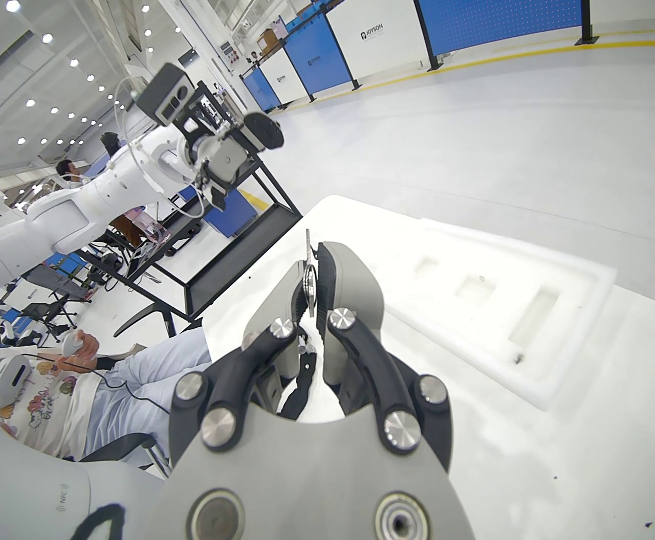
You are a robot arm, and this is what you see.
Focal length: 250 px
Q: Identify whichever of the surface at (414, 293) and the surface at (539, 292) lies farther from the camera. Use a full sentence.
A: Looking at the surface at (414, 293) and the surface at (539, 292), the one further back is the surface at (414, 293).
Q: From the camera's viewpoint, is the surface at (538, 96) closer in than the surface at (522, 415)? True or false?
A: False
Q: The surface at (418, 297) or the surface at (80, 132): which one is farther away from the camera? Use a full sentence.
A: Depth comparison of the surface at (418, 297) and the surface at (80, 132): the farther is the surface at (80, 132).
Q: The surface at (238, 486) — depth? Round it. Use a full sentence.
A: Measured from the camera, the surface at (238, 486) is 0.05 m away.
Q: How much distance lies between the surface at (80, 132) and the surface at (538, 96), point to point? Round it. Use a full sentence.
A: The segment joining the surface at (80, 132) and the surface at (538, 96) has a length of 7.68 m.
